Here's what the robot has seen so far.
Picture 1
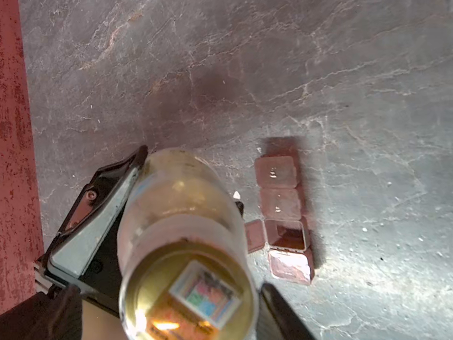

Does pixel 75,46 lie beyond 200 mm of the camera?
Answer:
Yes
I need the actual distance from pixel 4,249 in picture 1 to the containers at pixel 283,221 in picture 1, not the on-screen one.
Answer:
664 mm
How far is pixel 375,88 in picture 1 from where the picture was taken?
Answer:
287 mm
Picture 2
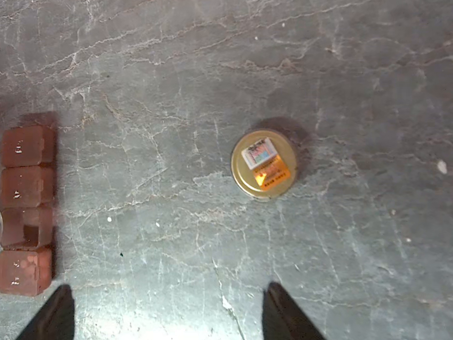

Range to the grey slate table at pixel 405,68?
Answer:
199 mm
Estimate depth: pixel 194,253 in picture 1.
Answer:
94 mm
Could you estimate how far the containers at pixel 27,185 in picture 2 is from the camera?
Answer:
220 mm
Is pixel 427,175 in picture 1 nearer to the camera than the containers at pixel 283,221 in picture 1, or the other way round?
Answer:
Pixel 427,175 in picture 1
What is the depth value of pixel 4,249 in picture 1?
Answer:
675 mm
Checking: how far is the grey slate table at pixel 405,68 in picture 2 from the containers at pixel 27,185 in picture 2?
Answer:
257 mm
